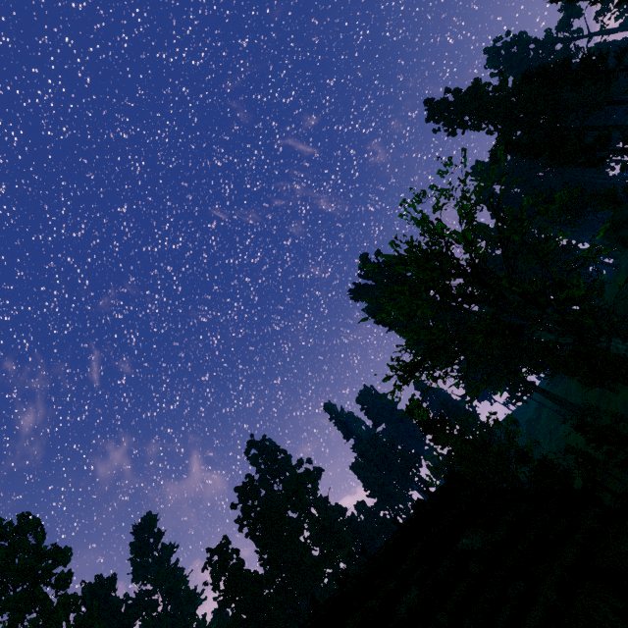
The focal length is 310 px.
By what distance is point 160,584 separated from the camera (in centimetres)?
7869

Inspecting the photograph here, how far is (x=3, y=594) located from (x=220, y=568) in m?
31.5

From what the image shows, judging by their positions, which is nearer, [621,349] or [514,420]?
[621,349]

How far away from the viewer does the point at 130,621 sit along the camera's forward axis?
74.2 meters

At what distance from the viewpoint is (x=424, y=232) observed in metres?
14.4

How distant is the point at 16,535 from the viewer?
50594 mm

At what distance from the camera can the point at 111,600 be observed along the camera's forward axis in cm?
7856

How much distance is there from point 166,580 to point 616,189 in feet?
404

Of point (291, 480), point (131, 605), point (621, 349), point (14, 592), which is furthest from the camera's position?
point (131, 605)

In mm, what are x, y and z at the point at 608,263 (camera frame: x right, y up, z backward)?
(64854, 11115, -69062)

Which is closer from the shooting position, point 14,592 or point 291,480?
point 14,592

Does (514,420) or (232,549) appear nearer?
(514,420)

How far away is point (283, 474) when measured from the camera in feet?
260

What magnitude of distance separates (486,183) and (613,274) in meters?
86.2

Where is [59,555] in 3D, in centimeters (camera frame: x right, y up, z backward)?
(-3892, -3697, -4800)

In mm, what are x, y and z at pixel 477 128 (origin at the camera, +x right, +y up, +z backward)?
(30503, 34717, -58625)

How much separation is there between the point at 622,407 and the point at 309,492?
56131 millimetres

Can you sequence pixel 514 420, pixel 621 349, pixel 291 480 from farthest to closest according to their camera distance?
pixel 291 480
pixel 514 420
pixel 621 349

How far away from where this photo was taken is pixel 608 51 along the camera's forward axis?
37.1 meters

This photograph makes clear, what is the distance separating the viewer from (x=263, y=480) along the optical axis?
72625mm

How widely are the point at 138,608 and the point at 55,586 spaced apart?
137ft

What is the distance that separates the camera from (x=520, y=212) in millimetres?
11219

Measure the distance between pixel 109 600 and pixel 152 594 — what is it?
450 inches
